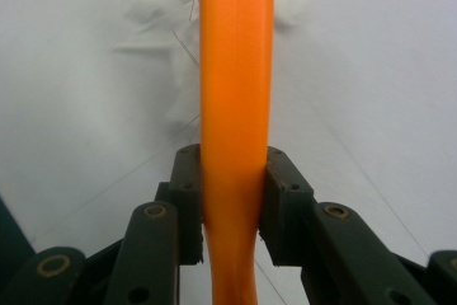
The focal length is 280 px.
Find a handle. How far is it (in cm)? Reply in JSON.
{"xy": [234, 95], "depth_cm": 8.3}
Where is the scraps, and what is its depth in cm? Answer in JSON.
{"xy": [156, 38], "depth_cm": 18.4}
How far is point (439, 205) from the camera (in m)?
0.18
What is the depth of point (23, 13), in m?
0.18
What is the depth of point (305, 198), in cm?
7.5
